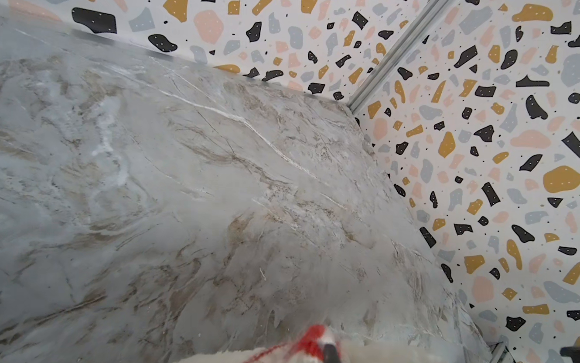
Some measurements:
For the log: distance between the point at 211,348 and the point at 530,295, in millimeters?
approx. 711mm
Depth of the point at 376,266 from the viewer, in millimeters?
approx. 551mm
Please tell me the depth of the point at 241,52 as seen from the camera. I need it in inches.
approx. 25.9in
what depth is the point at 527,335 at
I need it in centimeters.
approx. 61.7cm
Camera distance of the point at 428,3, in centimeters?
approx. 74.6cm
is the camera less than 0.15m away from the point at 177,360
no
